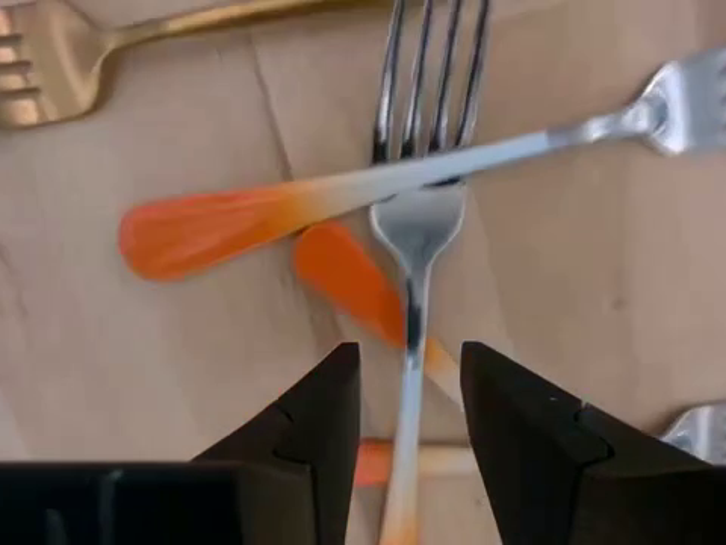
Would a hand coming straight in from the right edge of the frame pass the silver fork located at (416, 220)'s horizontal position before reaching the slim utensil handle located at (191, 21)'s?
yes
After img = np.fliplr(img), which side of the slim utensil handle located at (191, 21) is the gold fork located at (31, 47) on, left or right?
right
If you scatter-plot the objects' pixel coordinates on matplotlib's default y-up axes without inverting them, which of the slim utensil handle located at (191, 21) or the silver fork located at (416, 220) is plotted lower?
the slim utensil handle
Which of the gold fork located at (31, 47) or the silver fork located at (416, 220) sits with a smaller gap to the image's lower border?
the silver fork
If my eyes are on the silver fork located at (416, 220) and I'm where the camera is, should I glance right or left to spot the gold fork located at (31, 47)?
left
